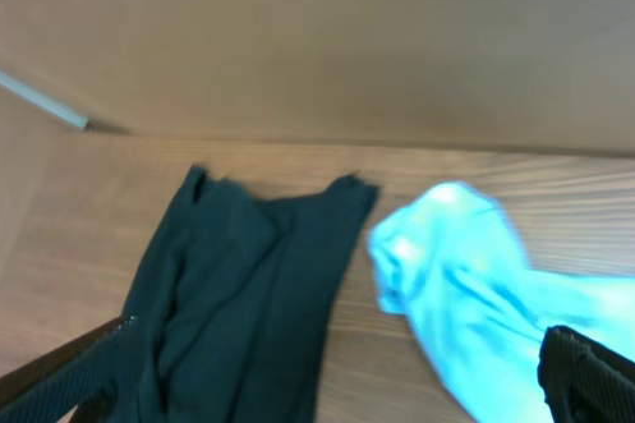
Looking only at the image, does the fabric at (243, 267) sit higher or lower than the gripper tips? higher
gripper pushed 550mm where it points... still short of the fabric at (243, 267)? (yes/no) no
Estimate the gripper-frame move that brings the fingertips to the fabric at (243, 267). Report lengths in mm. 90mm left, 148mm down and 230mm forward
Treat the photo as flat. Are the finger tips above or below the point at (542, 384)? above
